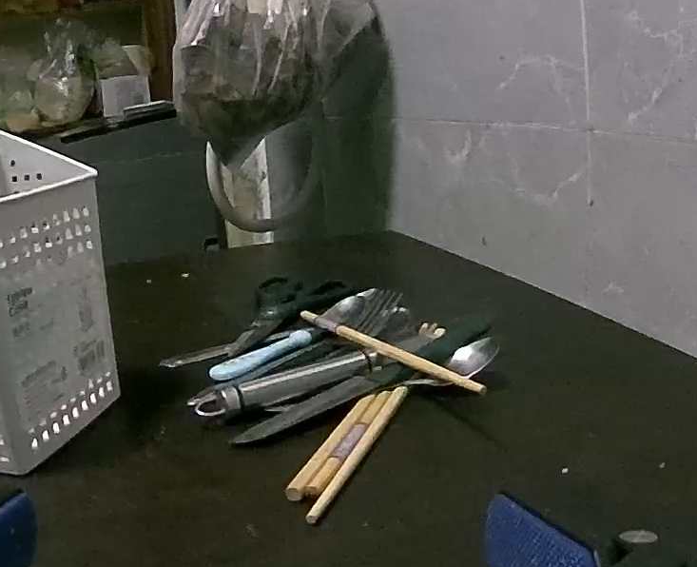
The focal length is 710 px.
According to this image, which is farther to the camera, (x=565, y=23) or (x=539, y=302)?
(x=539, y=302)

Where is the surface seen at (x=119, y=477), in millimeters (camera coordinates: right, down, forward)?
(-115, 98, 334)

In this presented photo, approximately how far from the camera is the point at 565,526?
104mm

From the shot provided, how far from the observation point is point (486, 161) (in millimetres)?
674

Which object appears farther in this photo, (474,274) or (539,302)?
(474,274)

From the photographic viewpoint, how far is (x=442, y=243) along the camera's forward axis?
78.3 cm

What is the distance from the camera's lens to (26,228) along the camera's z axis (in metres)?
0.331

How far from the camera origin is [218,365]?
1.573 ft

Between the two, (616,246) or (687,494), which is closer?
(687,494)

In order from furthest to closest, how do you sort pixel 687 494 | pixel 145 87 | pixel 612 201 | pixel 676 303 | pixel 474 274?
pixel 145 87 > pixel 474 274 > pixel 612 201 > pixel 676 303 > pixel 687 494

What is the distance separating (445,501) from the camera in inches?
12.01

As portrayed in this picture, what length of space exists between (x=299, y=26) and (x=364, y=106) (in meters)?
0.206

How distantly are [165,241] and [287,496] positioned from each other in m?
1.196

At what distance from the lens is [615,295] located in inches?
20.69

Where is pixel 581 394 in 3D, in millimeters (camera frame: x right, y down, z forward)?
(141, 64, 405)

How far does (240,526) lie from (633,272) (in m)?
0.356

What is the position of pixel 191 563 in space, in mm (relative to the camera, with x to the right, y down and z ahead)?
(-62, 113, 264)

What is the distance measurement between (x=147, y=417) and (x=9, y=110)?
1992mm

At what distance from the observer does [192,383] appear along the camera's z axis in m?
0.451

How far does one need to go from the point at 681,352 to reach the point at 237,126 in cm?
53.4

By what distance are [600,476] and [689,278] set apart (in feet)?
0.650

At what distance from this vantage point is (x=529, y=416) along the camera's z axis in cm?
38.3

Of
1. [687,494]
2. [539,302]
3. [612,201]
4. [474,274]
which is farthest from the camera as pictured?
[474,274]
